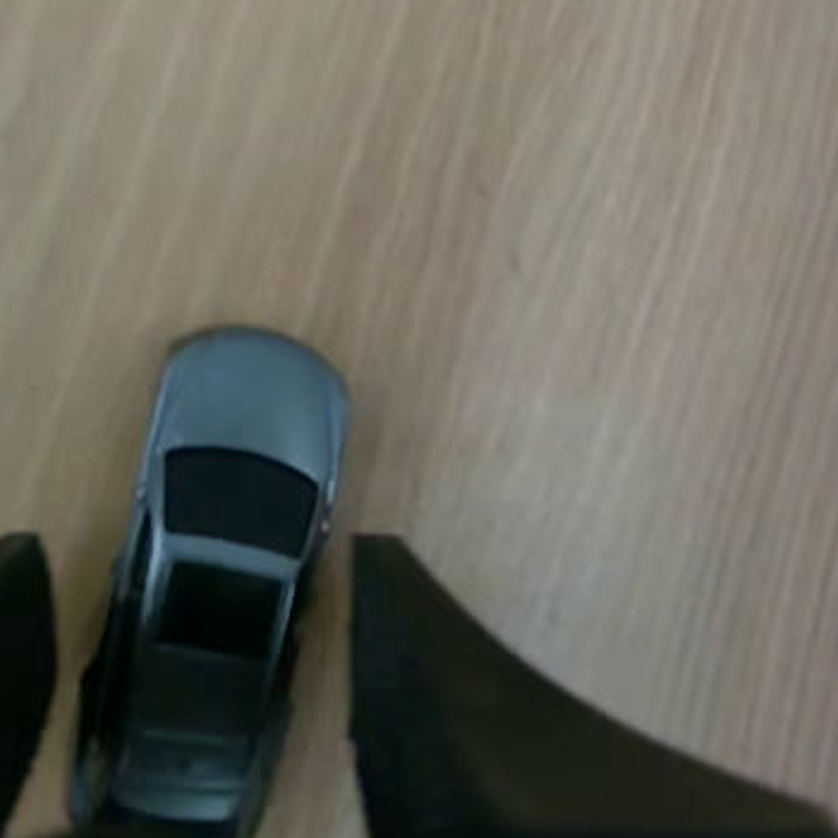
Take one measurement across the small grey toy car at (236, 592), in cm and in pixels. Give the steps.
Physical size ≈ 2.3 cm
Endpoints: (118, 565), (300, 607)
Size in the image = √((300 - 118)² + (607 - 565)²) = 187 px
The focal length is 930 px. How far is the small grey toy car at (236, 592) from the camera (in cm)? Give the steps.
Distance from the camera = focal length · physical size / size in the image = 930 · 2.3 / 187 = 11.4 cm
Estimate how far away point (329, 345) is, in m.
0.138
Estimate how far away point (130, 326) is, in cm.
13.5
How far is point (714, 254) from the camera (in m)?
0.147
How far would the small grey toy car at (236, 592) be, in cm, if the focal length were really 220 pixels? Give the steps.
Distance from the camera = focal length · physical size / size in the image = 220 · 2.3 / 187 = 2.7 cm
